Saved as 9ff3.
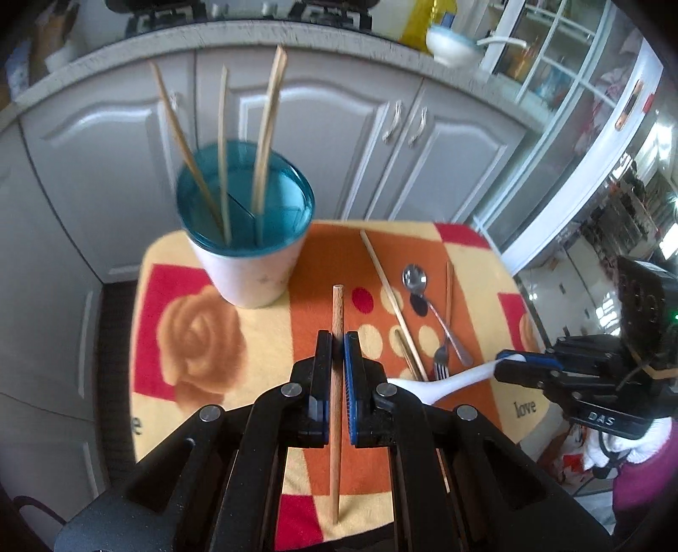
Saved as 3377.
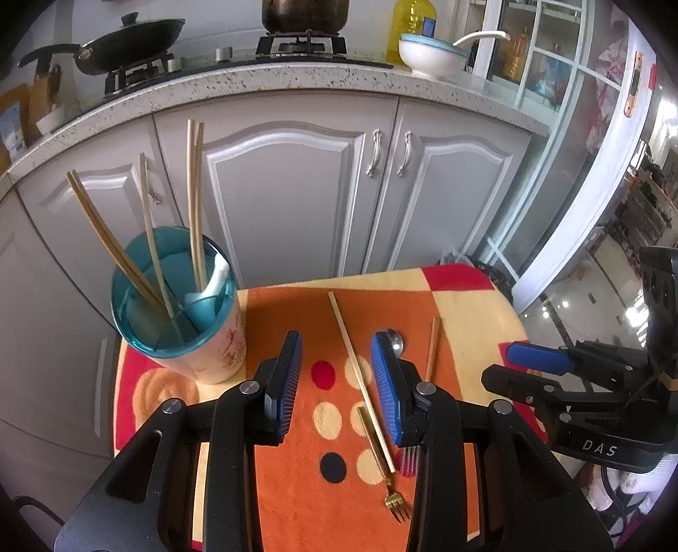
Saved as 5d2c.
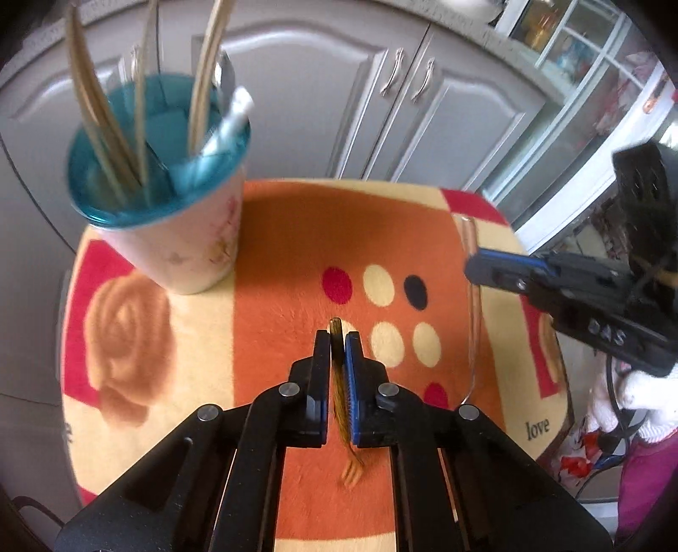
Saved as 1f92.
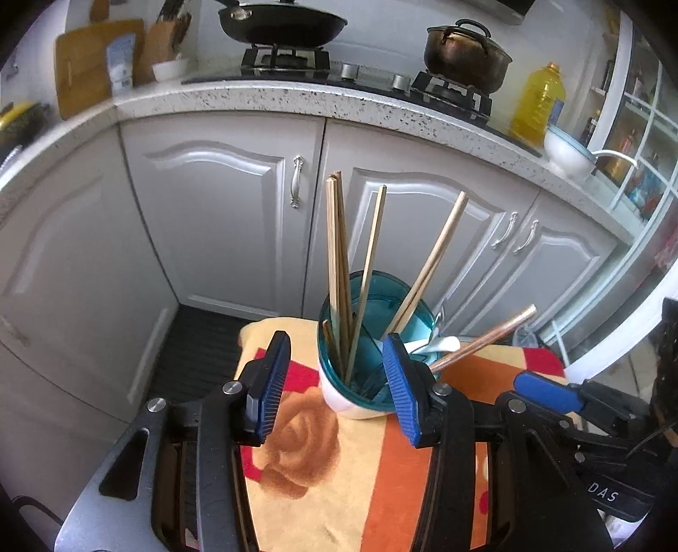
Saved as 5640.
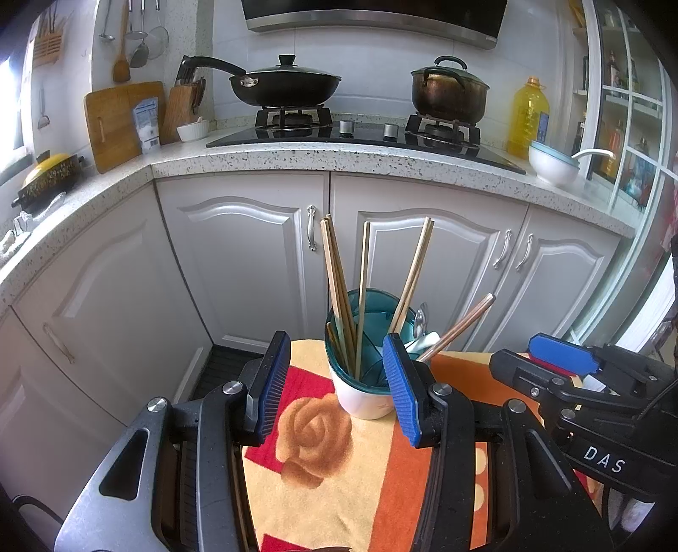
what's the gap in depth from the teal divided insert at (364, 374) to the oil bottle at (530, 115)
28.8 cm
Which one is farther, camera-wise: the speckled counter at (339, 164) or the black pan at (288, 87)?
the black pan
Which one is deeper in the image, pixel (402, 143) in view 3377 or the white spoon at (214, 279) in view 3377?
pixel (402, 143) in view 3377
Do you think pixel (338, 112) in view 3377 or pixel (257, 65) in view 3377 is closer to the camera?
pixel (257, 65) in view 3377
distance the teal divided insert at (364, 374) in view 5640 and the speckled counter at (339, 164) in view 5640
35.1 cm
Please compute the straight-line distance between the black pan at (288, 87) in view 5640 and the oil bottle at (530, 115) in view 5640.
82.7 cm
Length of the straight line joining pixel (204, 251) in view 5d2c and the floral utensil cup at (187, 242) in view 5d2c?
2.1 cm
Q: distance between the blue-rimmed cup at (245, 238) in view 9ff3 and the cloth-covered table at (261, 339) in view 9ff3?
10.7 cm
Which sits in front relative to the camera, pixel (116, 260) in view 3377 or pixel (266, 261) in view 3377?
pixel (116, 260) in view 3377
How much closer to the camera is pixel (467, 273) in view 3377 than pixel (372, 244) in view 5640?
16.6 cm
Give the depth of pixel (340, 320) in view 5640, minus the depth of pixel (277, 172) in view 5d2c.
-25.9 cm
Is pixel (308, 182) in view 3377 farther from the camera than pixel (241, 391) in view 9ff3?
yes
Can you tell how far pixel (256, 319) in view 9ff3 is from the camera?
27.6 cm
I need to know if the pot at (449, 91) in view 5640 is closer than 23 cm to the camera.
no
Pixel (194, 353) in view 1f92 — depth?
74.6 cm
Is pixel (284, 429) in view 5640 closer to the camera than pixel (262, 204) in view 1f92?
yes
